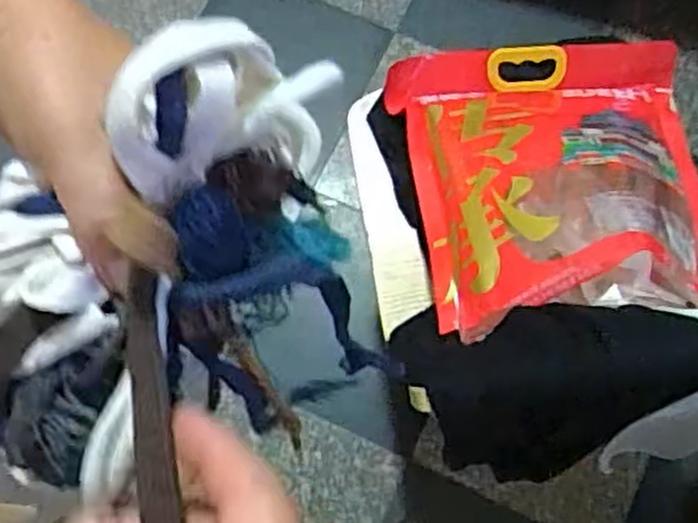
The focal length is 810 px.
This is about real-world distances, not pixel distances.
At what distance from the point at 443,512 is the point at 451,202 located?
578mm

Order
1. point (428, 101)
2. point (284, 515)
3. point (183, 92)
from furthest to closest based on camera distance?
point (428, 101)
point (183, 92)
point (284, 515)

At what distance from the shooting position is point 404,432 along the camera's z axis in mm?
1116

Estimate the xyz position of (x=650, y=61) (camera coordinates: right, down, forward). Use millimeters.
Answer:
(306, -203, 817)

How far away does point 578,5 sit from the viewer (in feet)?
4.276

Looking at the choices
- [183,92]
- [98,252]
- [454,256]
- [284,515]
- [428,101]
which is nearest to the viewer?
[284,515]

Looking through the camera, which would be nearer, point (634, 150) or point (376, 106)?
point (634, 150)

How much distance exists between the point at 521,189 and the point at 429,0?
0.812 m

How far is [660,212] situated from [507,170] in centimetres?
13.0

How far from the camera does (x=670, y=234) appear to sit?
1.979 feet

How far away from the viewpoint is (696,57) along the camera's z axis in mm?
1268

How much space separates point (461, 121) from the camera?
0.772m

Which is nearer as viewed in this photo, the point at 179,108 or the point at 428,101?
the point at 179,108

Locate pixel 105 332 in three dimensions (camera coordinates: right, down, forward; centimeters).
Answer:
(-7.5, 2.2, 25.0)

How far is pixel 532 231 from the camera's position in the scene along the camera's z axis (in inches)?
24.40

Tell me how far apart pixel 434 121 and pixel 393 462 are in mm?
533

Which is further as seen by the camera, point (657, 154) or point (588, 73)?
point (588, 73)

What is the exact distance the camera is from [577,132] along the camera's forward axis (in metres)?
0.707

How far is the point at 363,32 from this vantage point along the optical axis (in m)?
1.314

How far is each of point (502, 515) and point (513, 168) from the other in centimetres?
61.1

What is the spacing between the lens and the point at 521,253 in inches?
24.46

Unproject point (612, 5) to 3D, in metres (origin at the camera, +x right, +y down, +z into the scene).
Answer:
(0.421, -0.409, 1.290)

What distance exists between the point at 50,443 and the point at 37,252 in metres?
0.060
